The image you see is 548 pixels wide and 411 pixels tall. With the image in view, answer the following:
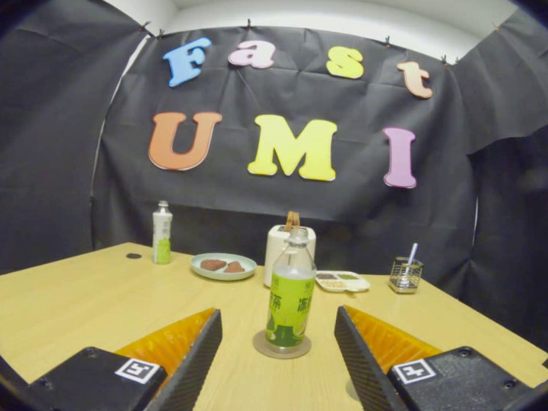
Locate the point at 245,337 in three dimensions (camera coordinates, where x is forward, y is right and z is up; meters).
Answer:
(0.314, -0.047, -0.231)

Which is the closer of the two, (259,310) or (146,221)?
(259,310)

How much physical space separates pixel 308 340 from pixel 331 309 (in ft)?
0.539

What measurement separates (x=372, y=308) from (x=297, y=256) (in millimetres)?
328

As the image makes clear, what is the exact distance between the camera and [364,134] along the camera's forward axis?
84.6cm

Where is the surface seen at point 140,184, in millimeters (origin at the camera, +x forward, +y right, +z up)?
(846, -530, 101)

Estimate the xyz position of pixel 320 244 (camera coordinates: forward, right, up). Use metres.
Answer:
(0.846, 0.169, -0.163)

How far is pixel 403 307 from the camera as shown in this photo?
46.4 cm

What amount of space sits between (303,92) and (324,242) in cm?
67.4

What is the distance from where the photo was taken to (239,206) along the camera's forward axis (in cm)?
84.9

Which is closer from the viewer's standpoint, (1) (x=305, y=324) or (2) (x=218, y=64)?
(1) (x=305, y=324)

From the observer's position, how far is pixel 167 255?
0.678 m

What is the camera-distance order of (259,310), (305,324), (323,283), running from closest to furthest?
(305,324)
(259,310)
(323,283)

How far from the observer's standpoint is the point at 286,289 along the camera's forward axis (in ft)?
0.896

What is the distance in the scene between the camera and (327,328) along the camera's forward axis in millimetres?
361

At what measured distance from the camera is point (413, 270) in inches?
23.18

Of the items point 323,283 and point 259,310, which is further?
point 323,283

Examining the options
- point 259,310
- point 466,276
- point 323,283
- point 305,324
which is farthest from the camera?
point 466,276

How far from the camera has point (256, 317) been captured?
393 mm

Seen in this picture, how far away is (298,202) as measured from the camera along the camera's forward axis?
84.9 cm

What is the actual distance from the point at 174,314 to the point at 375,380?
1.269 feet

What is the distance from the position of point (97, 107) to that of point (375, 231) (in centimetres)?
132.1

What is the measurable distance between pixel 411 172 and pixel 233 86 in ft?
2.682
